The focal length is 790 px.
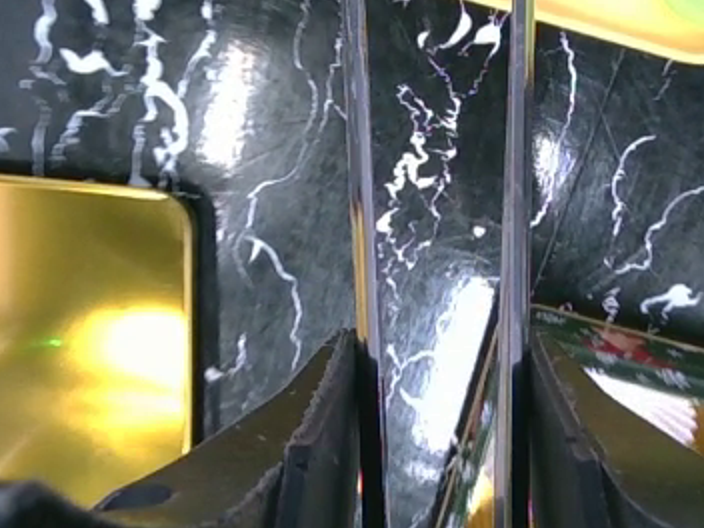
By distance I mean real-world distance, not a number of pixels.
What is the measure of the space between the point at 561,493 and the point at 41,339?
0.29 m

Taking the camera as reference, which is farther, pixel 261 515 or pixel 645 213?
pixel 645 213

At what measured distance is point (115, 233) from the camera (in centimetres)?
32.3

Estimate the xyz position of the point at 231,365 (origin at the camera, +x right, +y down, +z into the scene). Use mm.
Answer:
(-49, 42, 333)

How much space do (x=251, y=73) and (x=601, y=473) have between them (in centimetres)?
24.7

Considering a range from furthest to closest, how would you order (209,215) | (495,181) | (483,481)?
(209,215)
(495,181)
(483,481)

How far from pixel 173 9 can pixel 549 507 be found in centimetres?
24.8

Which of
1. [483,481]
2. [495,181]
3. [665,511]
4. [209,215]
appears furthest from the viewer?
[209,215]

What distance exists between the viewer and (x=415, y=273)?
1.017 feet

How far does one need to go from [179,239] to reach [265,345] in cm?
5.5

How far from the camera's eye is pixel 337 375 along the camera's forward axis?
121 millimetres

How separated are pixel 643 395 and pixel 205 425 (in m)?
0.18

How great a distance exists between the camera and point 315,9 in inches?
11.42

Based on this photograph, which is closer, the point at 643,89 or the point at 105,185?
the point at 643,89

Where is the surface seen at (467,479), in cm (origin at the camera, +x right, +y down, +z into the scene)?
(4.2, 7.9, 28.6)

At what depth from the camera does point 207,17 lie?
297mm

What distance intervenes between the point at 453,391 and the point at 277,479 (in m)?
0.24

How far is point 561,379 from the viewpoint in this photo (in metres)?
0.11

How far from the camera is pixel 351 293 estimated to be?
1.039 feet

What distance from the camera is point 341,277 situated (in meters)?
0.32

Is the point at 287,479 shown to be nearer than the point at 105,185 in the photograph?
Yes

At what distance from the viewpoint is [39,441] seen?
1.163 ft

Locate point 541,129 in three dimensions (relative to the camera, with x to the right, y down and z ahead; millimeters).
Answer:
(71, -51, 287)
